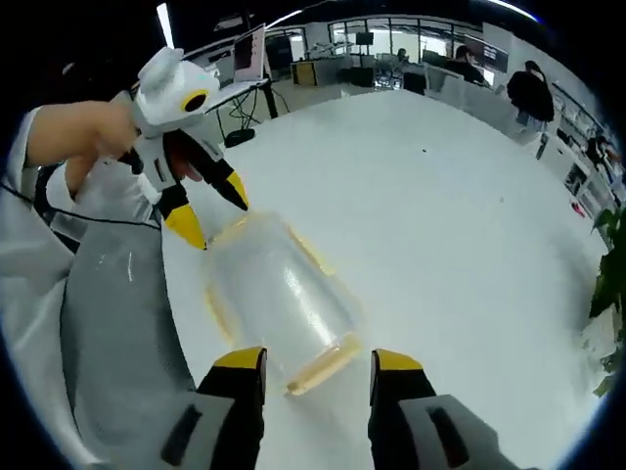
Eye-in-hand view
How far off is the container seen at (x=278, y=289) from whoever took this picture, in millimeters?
I'd estimate 254 millimeters.

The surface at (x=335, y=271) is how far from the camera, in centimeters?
Its depth is about 26 centimeters.

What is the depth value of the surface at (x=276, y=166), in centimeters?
The depth is 41 centimeters.

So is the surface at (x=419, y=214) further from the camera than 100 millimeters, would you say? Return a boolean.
true

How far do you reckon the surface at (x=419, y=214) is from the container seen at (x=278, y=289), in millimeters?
I get 234 millimeters.

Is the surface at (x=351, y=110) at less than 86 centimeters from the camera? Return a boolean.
true

